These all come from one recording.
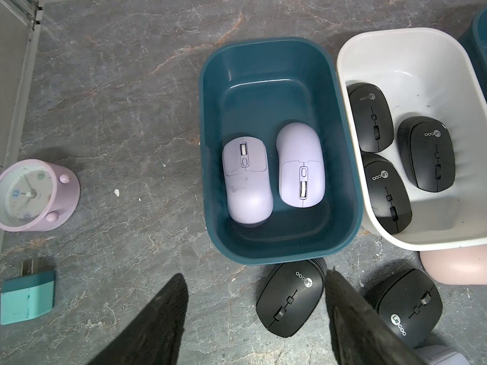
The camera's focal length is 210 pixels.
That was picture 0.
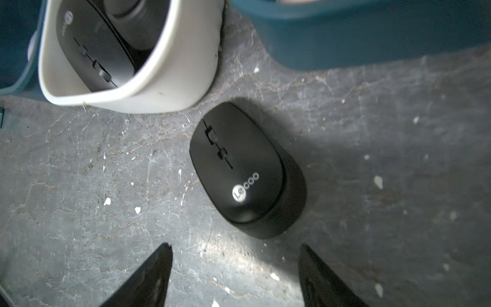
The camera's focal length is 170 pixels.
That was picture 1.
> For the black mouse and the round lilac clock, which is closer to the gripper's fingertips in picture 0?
black mouse
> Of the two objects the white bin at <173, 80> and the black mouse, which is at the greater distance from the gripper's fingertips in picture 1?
white bin
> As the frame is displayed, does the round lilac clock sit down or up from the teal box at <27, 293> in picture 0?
up
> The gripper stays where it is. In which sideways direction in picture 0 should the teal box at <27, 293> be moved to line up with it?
right
